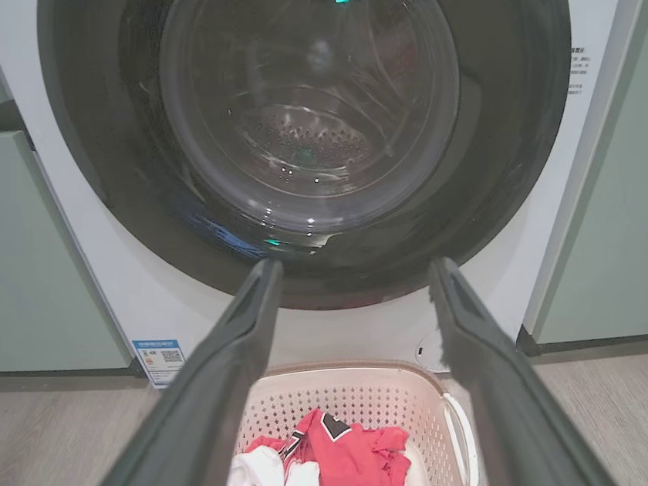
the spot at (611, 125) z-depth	39.6 centimetres
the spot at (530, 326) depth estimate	62.6 centimetres
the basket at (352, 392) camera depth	56.3 centimetres
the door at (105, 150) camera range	39.7 centimetres
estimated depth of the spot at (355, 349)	61.6 centimetres
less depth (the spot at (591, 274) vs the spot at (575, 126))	The spot at (575, 126)
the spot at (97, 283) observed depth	55.2 centimetres
